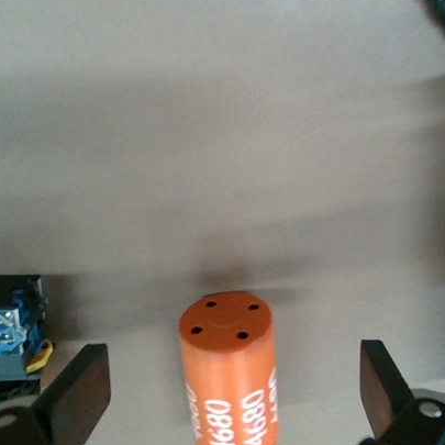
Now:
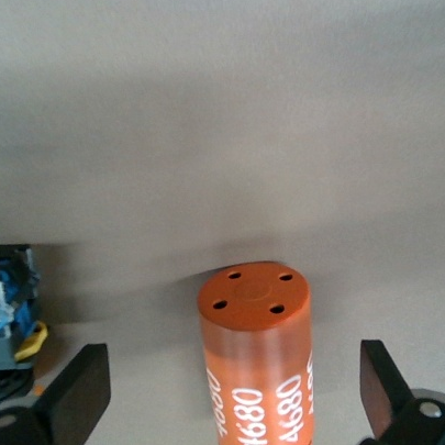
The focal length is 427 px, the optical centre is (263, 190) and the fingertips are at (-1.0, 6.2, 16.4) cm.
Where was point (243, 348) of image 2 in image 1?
[214, 367]
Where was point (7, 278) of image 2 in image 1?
[21, 304]
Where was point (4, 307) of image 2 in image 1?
[19, 329]
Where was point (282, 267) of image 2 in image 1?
[251, 297]
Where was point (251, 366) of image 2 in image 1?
[221, 382]
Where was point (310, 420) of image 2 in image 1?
[273, 427]
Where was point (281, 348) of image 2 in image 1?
[247, 368]
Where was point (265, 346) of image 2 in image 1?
[233, 366]
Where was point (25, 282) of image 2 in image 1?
[36, 307]
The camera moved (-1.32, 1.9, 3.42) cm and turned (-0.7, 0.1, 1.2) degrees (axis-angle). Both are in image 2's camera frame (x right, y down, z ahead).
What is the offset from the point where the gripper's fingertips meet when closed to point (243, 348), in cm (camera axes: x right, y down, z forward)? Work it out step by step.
Same point in image 1: (214, 367)
Lens distortion: small
Corrected for the turn = (214, 367) rotated by (0.7, -0.1, -1.2) degrees = (217, 362)
Parallax in x = 217 - 243 = -26 px
Pixels from centre = 217 - 263 = -46 px
Depth = (focal length * move right - pixels from centre * move ahead) / parallax = (427 * (-1.32) - (-46) * 3.42) / (-26) = (-563.64 - (-157.32)) / (-26) = -406.32 / (-26) = 15.6 cm
Right of the camera = (x - centre x) * depth / focal length = (243 - 263) * 15.6 / 427 = -0.7 cm
Down from the camera = (y - centre y) * depth / focal length = (348 - 190) * 15.6 / 427 = 5.8 cm
Offset = (right, down, depth) - fingertips = (-0.7, 5.8, 15.6) - (-1.0, 6.2, 16.4) = (0.3, -0.4, -0.8) cm
Between the fingers? yes
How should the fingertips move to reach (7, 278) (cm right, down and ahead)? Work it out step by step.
Same point in image 1: (21, 304)
Lens distortion: small
Corrected for the turn = (21, 304) rotated by (0.7, -0.1, -1.2) degrees = (23, 304)
Parallax in y = 304 - 278 = 26 px
Pixels from centre = 304 - 190 = 114 px
Depth = (focal length * move down - pixels from centre * move ahead) / parallax = (427 * 1.9 - 114 * 3.42) / 26 = (811.3 - 389.88) / 26 = 421.42 / 26 = 16.2 cm
Right of the camera = (x - centre x) * depth / focal length = (7 - 263) * 16.2 / 427 = -9.7 cm
Down from the camera = (y - centre y) * depth / focal length = (278 - 190) * 16.2 / 427 = 3.3 cm
Offset = (right, down, depth) - fingertips = (-9.7, 3.3, 16.2) - (-1.0, 6.2, 16.4) = (-8.7, -2.9, -0.2) cm
Between the fingers? no
